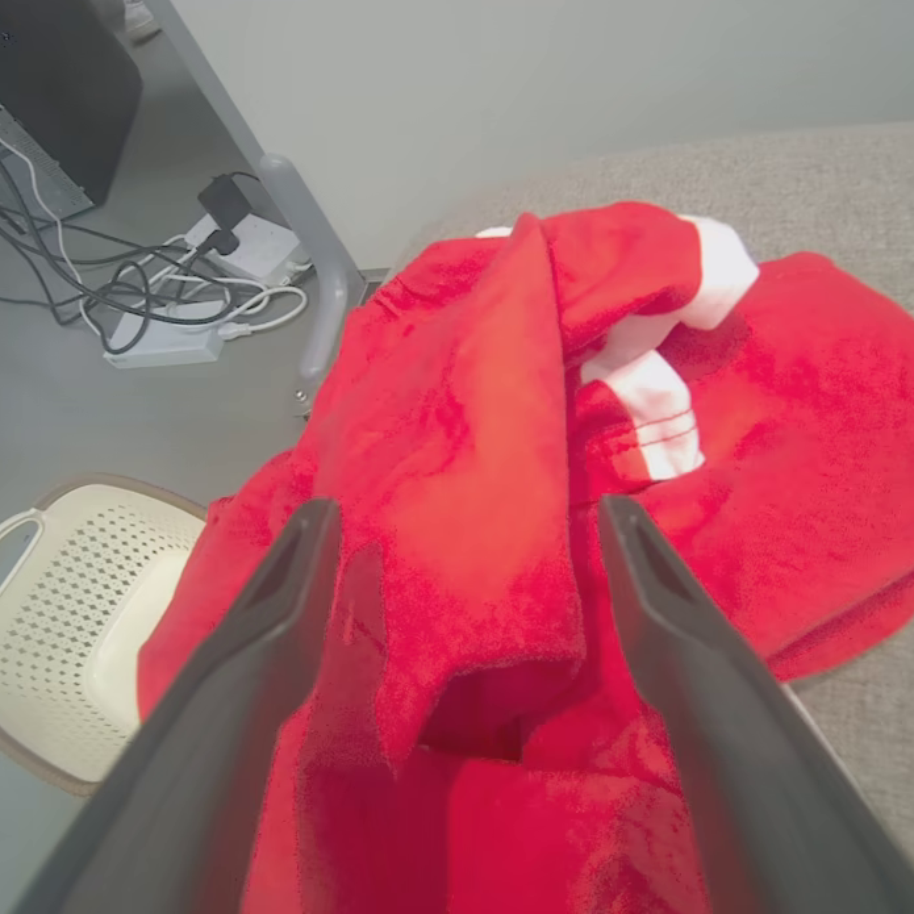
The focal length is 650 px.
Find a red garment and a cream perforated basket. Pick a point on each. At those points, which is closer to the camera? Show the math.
Red garment: pixel (583, 359), depth ≈ 17.9 cm
Cream perforated basket: pixel (45, 642), depth ≈ 65.5 cm
Comparison: 17.9 < 65.5
Closer to the camera: red garment
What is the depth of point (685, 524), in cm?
14.9
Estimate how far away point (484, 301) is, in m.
0.154
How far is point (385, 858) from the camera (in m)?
0.101
